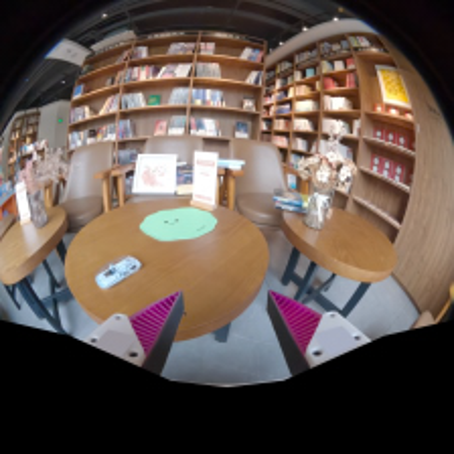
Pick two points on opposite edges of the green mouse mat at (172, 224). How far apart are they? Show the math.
Actual size ≈ 24.6 cm
Endpoints: (140, 228), (215, 220)
Apparent size = √((215 − 140)² + (228 − 220)²) = 75 px
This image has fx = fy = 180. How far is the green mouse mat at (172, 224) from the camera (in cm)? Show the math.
Depth = focal length × actual size ÷ apparent size = 180 × 24.6 ÷ 75 = 59.0 cm
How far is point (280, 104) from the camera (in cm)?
317.6
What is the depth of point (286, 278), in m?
1.038
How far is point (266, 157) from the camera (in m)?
1.339
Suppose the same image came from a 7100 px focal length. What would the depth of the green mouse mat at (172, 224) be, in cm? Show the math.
Depth = focal length × actual size ÷ apparent size = 7100 × 24.6 ÷ 75 = 2328.8 cm
